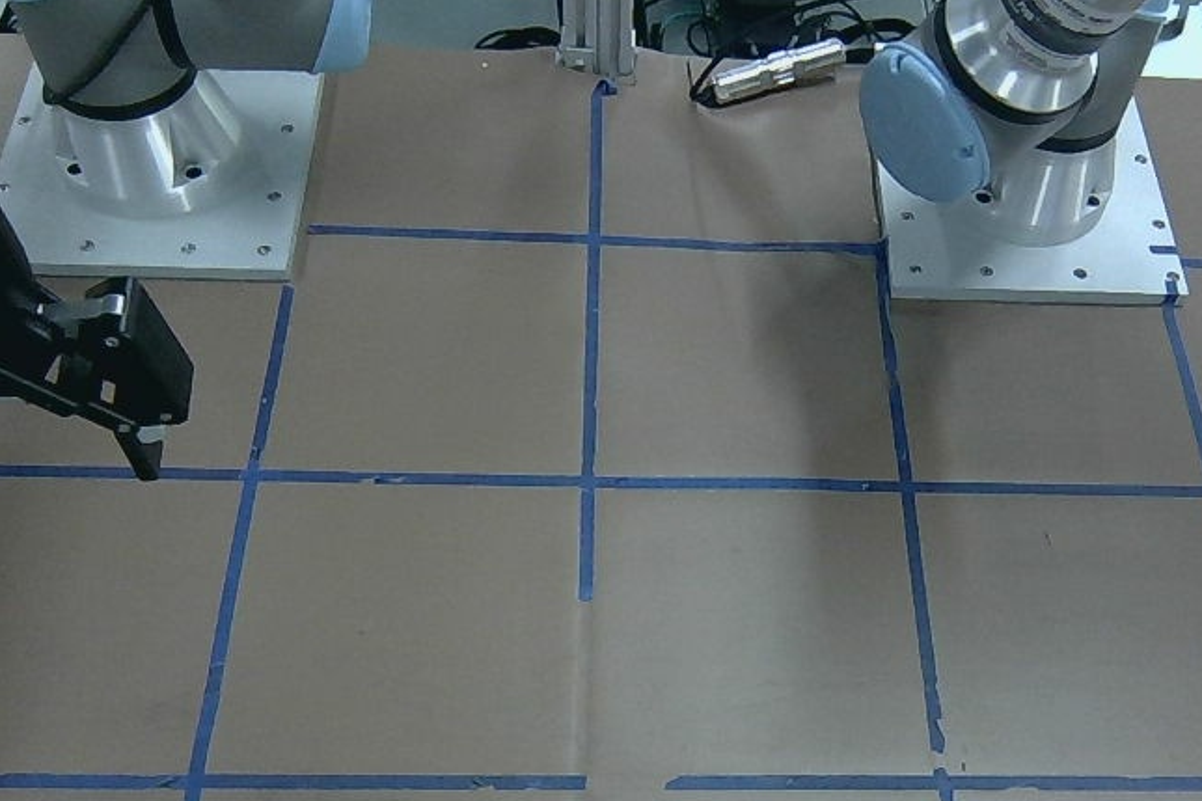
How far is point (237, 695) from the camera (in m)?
0.871
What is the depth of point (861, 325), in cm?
106.1
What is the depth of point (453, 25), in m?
2.258
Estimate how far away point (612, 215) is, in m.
1.104
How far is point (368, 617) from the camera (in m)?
0.908
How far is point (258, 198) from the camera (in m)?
1.086
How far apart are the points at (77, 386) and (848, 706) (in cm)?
54.4
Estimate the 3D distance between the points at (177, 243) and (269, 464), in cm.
22.9
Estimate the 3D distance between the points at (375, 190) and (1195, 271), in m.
0.703
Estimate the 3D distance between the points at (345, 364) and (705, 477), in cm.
29.8
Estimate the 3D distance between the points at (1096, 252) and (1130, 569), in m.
0.304
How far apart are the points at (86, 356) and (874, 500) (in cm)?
61.1
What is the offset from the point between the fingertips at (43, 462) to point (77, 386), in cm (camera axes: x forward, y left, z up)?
-6.1, -4.3, 2.4
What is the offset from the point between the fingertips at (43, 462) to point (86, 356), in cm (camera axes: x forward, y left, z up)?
-7.0, -5.1, 3.3
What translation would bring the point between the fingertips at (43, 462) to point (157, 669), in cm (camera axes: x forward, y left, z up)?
31.4, 7.9, -10.9
